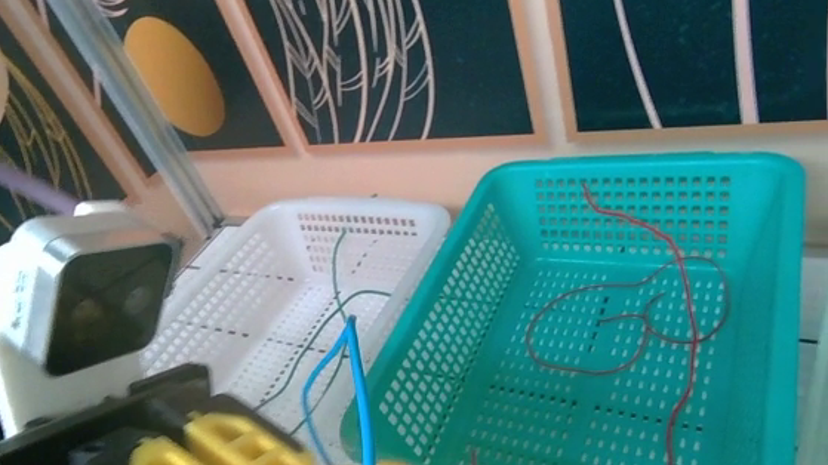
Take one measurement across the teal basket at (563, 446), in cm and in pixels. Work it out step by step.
Real size ≈ 26.4 cm
Opposite edges: (382, 349), (796, 365)
Size in pixels = √((796 - 382)² + (365 - 349)²) = 414 px
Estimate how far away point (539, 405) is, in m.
0.490
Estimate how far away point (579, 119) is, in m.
0.564
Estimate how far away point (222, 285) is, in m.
0.664
